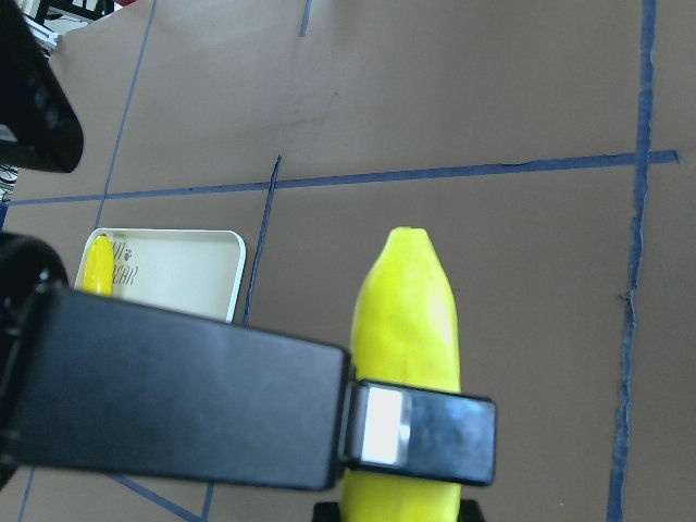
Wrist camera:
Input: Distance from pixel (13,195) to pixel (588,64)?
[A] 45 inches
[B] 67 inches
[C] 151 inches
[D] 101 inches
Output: A
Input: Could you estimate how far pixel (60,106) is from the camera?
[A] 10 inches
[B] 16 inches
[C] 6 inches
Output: C
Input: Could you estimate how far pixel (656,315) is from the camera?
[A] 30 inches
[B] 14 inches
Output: B
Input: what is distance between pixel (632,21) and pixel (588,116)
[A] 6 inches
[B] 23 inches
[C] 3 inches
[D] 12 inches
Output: C
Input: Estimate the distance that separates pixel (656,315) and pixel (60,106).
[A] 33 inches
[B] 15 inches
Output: B
